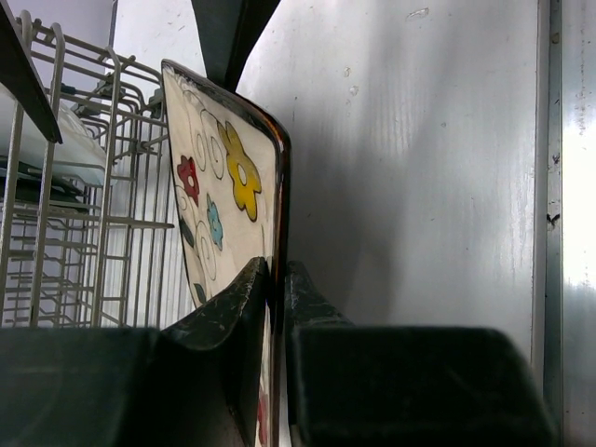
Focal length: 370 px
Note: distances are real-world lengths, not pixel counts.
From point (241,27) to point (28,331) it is 0.139 meters.
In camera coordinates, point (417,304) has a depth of 0.187 meters.
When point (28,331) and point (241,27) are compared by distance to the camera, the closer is point (28,331).
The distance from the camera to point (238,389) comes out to 0.066 meters.
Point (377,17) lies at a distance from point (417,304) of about 0.171 meters.
